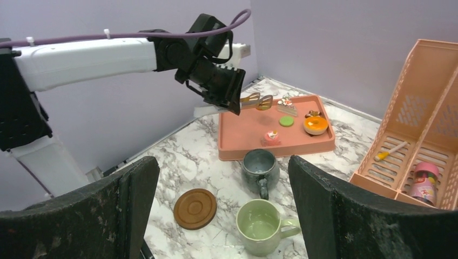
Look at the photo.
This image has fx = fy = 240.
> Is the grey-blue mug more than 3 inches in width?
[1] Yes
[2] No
[1]
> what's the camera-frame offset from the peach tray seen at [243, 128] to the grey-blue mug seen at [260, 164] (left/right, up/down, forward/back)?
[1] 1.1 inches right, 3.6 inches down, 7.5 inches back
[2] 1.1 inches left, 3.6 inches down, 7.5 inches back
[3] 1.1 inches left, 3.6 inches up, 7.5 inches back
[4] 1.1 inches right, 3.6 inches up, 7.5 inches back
[1]
